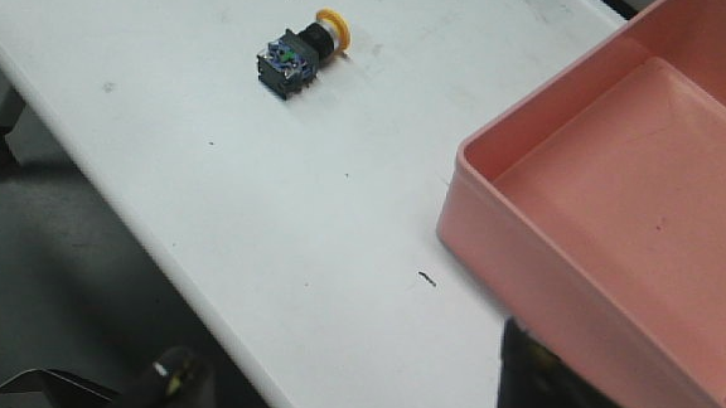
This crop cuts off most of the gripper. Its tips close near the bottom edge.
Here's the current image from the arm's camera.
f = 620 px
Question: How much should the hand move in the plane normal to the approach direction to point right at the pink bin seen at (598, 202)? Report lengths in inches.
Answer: Move the gripper 7.6 inches to the right and 3.4 inches down.

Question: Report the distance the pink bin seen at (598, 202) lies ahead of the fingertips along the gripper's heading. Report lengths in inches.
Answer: Looks like 14.2 inches.

